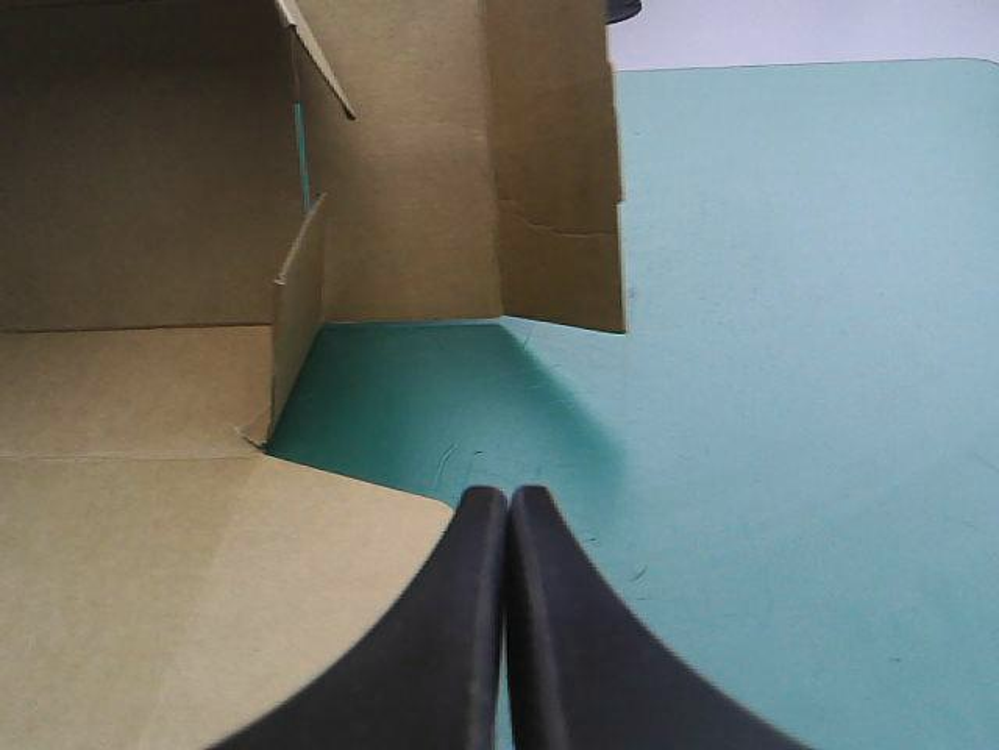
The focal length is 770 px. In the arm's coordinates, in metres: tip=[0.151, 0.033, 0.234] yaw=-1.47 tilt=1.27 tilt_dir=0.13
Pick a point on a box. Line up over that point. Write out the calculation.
Box: at (156, 202)
Where the gripper would land: below the image
Error right in the image ≈ -0.190 m
Error up in the image ≈ 0.287 m
Image right, in the arm's axes = (cos(yaw), sin(yaw)) = (cos(-1.47), sin(-1.47)) = (0.101, -0.995)
Image up, in the arm's axes = (-sin(yaw), cos(yaw)) = (0.995, 0.101)
Move = error right × image right + error up × image up = -0.190 × (0.101, -0.995) + 0.287 × (0.995, 0.101) = (0.266, 0.218) m
Target = tip + move = (0.151, 0.033) + (0.266, 0.218) = (0.417, 0.251) m
Distance to move = √(0.266² + 0.218²) = 0.344 m
Lined up already (within 0.02 m)? 0.344 ≥ 0.02, so no
